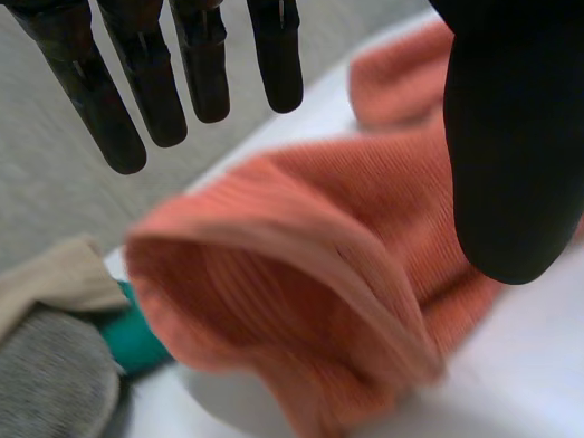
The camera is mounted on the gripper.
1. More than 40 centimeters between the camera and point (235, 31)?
yep
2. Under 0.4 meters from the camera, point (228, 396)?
yep
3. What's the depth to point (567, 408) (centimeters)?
15.4
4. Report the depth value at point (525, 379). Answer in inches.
6.7
